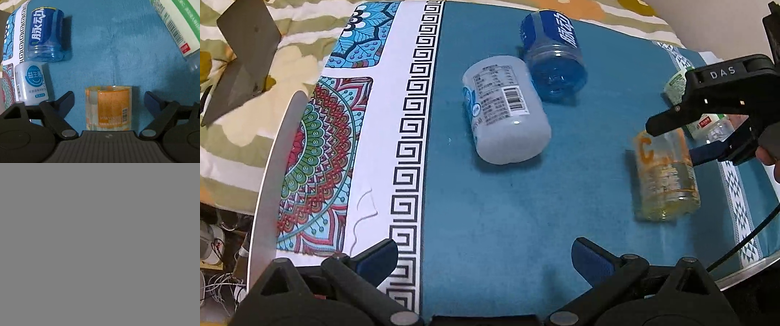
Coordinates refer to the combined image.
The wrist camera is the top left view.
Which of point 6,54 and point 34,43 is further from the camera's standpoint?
point 6,54

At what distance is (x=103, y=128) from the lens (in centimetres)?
14.6

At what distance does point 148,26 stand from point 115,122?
5.32 inches

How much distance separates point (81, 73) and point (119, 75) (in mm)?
65

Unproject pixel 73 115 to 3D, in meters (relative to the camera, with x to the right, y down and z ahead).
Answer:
(-0.048, 0.062, 0.238)

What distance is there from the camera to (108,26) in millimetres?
198

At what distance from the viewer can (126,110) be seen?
15.0 centimetres

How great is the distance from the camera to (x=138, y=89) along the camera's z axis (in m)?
0.186

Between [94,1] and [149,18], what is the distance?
100 millimetres

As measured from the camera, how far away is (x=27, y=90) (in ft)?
0.697

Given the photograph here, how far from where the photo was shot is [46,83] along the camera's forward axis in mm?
263

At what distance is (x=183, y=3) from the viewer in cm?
9.9

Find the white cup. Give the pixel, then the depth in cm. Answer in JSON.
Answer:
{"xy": [32, 83], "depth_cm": 21.8}

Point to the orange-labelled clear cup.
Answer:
[109,107]

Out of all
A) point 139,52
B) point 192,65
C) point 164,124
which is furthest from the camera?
point 139,52

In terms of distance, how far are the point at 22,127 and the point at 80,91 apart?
168 mm

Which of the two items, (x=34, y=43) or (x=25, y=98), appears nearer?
(x=34, y=43)

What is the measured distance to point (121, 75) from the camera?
0.195 metres

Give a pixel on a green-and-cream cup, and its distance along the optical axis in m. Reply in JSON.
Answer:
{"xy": [190, 21], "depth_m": 0.099}

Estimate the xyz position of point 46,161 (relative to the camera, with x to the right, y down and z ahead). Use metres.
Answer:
(-0.020, 0.031, 0.043)

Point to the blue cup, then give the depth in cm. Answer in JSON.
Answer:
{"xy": [46, 34], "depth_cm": 18.9}
